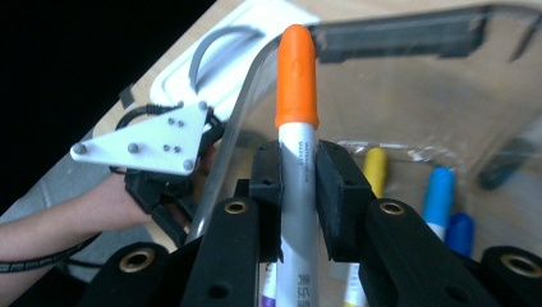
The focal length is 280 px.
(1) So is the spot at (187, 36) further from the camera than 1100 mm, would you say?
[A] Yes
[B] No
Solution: B
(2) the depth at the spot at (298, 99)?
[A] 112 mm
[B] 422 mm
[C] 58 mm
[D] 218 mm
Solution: A
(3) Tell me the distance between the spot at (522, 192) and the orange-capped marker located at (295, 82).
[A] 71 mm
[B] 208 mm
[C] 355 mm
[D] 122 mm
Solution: B
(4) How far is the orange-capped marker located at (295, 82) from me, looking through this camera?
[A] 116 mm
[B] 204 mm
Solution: A
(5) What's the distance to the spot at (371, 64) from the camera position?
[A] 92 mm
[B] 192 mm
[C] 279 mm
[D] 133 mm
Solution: B
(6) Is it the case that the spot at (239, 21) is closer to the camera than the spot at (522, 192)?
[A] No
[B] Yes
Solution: A
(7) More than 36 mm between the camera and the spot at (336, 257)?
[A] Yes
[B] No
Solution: A
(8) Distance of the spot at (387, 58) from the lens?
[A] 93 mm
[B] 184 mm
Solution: B
